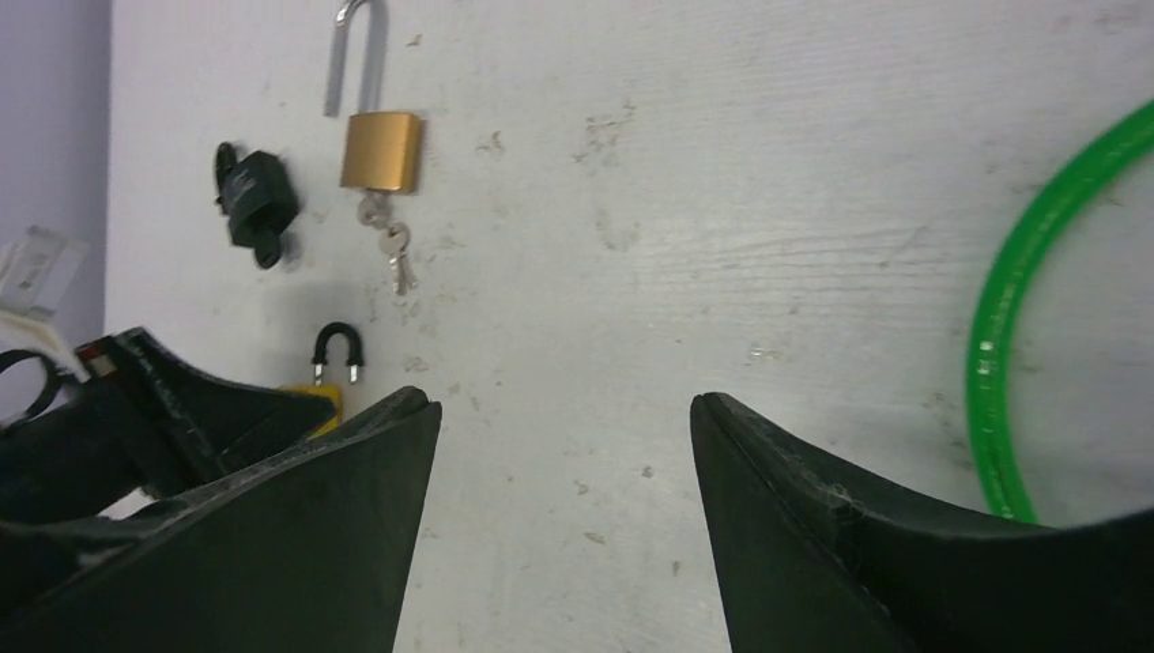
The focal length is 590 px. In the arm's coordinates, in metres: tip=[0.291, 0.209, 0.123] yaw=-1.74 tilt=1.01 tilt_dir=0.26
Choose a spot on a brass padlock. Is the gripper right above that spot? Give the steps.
Brass padlock: at (383, 143)
Where the gripper would land: (722, 369)
Offset right in the picture ≈ -0.199 m
Offset up in the picture ≈ 0.126 m
Picture right, in the arm's axes = (cos(yaw), sin(yaw)) = (cos(-1.74), sin(-1.74)) = (-0.168, -0.986)
Picture up, in the arm's axes = (-sin(yaw), cos(yaw)) = (0.986, -0.168)
Move = offset right * picture right + offset up * picture up = -0.199 * (-0.168, -0.986) + 0.126 * (0.986, -0.168) = (0.158, 0.175) m
Target = tip + move = (0.291, 0.209) + (0.158, 0.175) = (0.449, 0.384) m
Distance to move = sqrt(0.158^2 + 0.175^2) = 0.236 m
Lined up (within 0.02 m)? 0.236 >= 0.02, so no
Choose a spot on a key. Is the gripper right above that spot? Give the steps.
Key: at (395, 238)
Where the gripper would land: (722, 369)
Offset right in the picture ≈ -0.202 m
Offset up in the picture ≈ 0.072 m
Picture right, in the arm's axes = (cos(yaw), sin(yaw)) = (cos(-1.74), sin(-1.74)) = (-0.168, -0.986)
Picture up, in the arm's axes = (-sin(yaw), cos(yaw)) = (0.986, -0.168)
Move = offset right * picture right + offset up * picture up = -0.202 * (-0.168, -0.986) + 0.072 * (0.986, -0.168) = (0.105, 0.187) m
Target = tip + move = (0.291, 0.209) + (0.105, 0.187) = (0.396, 0.396) m
Distance to move = sqrt(0.105^2 + 0.187^2) = 0.214 m
Lined up (within 0.02 m)? 0.214 >= 0.02, so no
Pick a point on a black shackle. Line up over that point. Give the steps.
Black shackle: at (338, 327)
Where the gripper would land: (722, 369)
Offset right in the picture ≈ -0.255 m
Offset up in the picture ≈ 0.018 m
Picture right, in the arm's axes = (cos(yaw), sin(yaw)) = (cos(-1.74), sin(-1.74)) = (-0.168, -0.986)
Picture up, in the arm's axes = (-sin(yaw), cos(yaw)) = (0.986, -0.168)
Move = offset right * picture right + offset up * picture up = -0.255 * (-0.168, -0.986) + 0.018 * (0.986, -0.168) = (0.061, 0.248) m
Target = tip + move = (0.291, 0.209) + (0.061, 0.248) = (0.352, 0.457) m
Distance to move = sqrt(0.061^2 + 0.248^2) = 0.255 m
Lined up already (within 0.02 m)? 0.255 >= 0.02, so no
